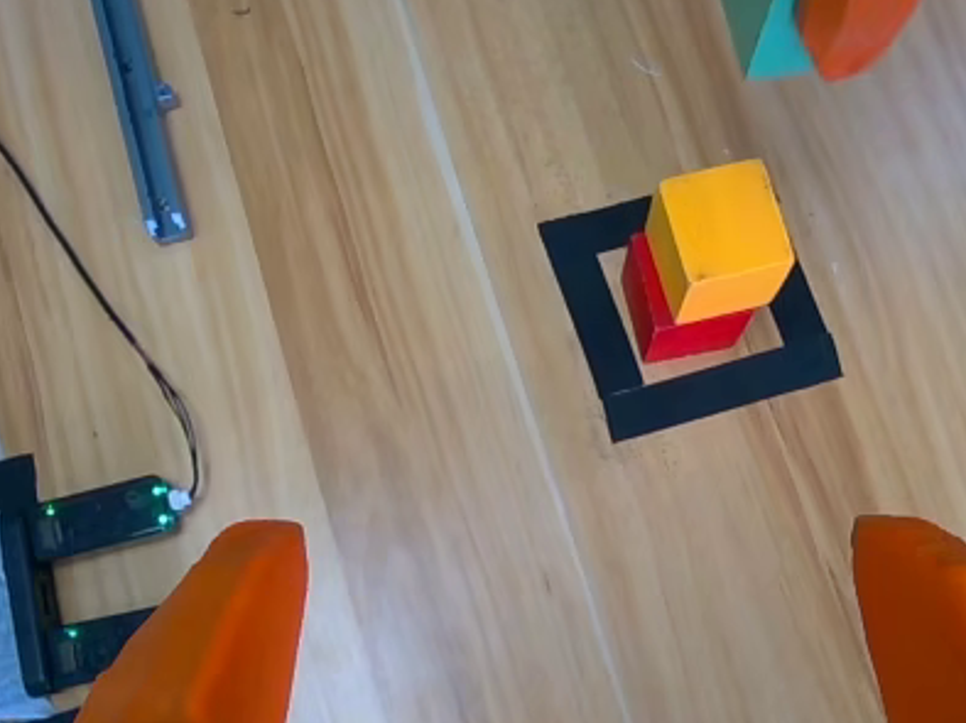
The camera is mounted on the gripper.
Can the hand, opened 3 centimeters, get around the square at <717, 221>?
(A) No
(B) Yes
A

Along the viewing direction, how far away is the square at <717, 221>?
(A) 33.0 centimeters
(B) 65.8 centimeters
A

